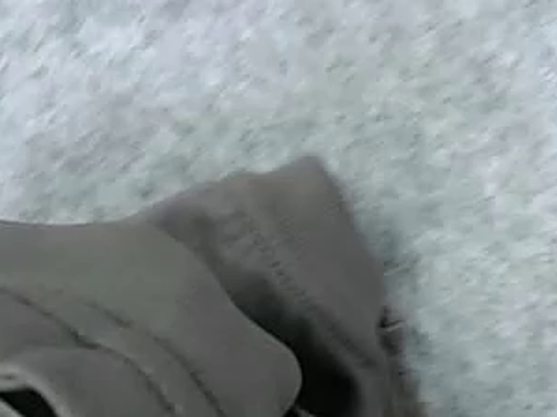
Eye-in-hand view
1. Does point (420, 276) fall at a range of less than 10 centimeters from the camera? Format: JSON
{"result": false}
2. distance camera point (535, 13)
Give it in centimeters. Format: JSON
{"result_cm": 28.0}
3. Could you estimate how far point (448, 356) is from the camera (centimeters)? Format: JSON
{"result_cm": 23.7}
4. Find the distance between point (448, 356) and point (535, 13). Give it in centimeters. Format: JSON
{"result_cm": 11.8}
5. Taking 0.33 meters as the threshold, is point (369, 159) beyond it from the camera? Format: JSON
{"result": false}
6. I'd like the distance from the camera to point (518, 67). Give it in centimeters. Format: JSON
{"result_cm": 27.3}
